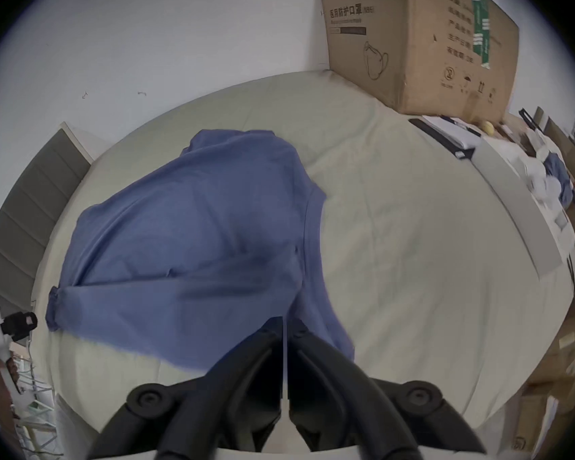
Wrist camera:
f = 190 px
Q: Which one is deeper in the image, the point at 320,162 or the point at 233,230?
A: point at 320,162
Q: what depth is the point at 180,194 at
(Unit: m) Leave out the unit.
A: 0.281
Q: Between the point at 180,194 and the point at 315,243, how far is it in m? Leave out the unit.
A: 0.231
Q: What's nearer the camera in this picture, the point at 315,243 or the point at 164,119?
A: point at 315,243
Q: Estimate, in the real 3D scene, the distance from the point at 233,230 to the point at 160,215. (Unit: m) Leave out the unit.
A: 0.149
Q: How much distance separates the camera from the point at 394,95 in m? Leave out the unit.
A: 0.368
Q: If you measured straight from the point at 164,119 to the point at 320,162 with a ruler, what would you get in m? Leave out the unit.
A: 0.782
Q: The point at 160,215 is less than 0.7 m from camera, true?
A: Yes
